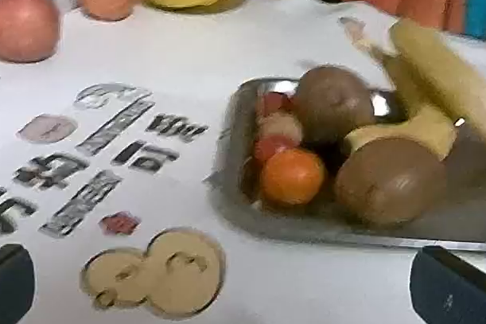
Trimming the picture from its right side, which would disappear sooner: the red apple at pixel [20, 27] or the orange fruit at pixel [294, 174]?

The orange fruit.

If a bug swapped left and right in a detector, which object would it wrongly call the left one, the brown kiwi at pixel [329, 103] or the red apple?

The brown kiwi.

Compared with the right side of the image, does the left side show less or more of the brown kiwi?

Less.

